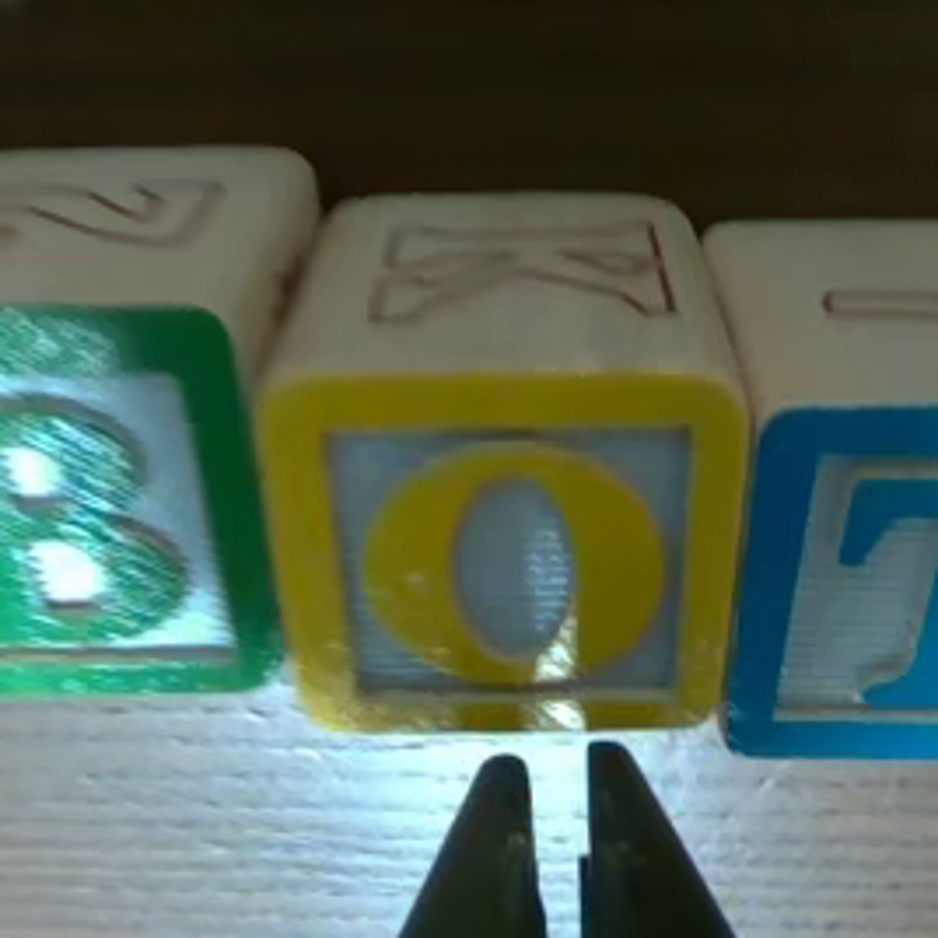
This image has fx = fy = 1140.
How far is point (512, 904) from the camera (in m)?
0.069
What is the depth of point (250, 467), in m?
0.070
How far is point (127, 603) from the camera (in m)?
0.075
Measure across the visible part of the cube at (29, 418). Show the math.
True size: about 4.1 cm
Opposite edges: (29, 152), (29, 694)
Size in the image = 694 - 152 = 542 px
